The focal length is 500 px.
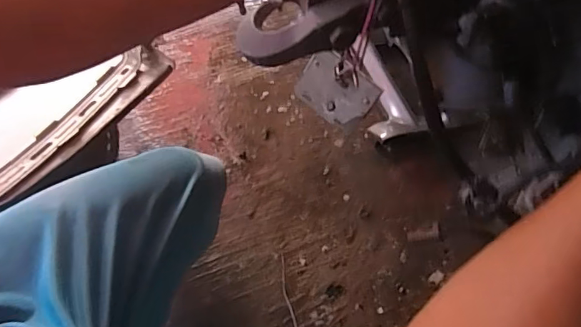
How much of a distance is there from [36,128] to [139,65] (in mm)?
187

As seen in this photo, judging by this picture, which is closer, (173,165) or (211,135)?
(173,165)

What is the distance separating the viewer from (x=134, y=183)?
598 millimetres

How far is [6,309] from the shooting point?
48.5 cm

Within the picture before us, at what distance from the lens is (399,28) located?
0.483 m

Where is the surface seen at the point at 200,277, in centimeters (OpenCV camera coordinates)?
(-15.1, 19.3, 84.1)

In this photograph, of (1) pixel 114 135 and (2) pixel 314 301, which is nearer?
(2) pixel 314 301

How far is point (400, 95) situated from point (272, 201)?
40.4cm

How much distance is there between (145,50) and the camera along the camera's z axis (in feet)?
2.701

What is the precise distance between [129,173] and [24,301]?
182mm

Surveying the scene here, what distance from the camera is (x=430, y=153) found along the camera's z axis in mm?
962

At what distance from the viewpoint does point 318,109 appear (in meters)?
0.783

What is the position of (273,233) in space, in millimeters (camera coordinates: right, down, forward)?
(-30, 124, 887)

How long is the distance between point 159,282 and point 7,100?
463 mm

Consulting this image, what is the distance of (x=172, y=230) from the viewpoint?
1.925ft

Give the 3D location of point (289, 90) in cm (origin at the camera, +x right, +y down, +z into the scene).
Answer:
(-0.2, -15.9, 107.7)

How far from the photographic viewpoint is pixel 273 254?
86.2 cm

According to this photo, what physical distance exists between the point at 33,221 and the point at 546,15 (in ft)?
1.742

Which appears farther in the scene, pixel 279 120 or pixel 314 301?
pixel 279 120

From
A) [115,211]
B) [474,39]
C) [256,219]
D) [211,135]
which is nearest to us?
[474,39]

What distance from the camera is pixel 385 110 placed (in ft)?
3.462

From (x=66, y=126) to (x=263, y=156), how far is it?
0.386m

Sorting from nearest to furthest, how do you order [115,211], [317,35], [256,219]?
1. [317,35]
2. [115,211]
3. [256,219]
